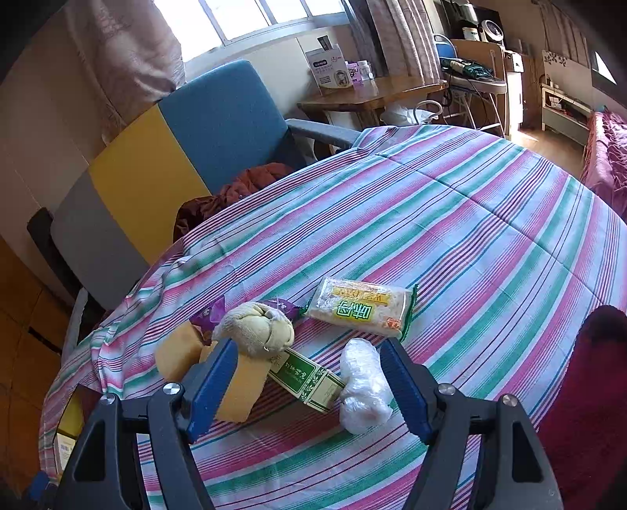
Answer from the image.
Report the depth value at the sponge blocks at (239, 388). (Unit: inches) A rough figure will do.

I'd estimate 6 in.

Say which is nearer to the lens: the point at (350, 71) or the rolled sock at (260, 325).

The rolled sock at (260, 325) sits closer.

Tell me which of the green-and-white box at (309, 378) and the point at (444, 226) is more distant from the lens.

My answer is the point at (444, 226).

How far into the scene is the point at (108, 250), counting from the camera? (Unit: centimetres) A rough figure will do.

73 cm.

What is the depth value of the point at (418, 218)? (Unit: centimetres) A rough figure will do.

The depth is 28 cm.

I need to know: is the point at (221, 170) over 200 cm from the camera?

No

